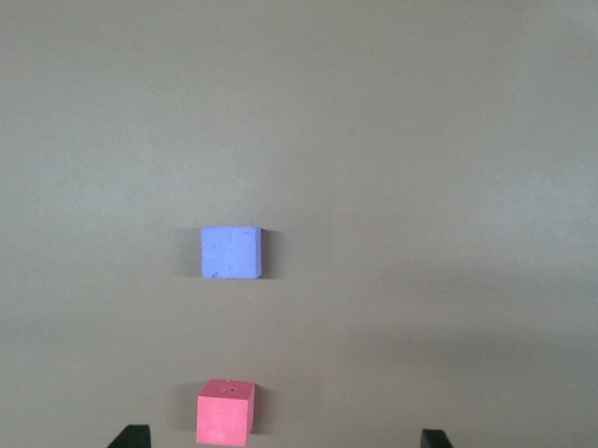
Question: the pinkish-red block how wide
Report lengths in cm.
Answer: 6.6

Question: Estimate the camera's range to the pinkish-red block. Report lengths in cm.
Answer: 54.0

